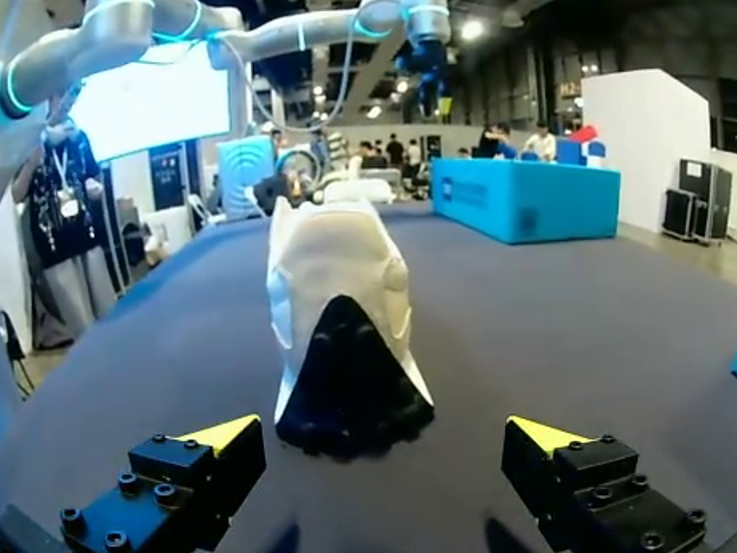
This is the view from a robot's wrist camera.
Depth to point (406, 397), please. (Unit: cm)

16.7

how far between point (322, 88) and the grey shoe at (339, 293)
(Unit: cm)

708.7

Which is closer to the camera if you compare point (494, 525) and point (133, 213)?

point (494, 525)

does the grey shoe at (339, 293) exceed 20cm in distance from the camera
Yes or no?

No.

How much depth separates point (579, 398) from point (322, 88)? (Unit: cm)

585.5

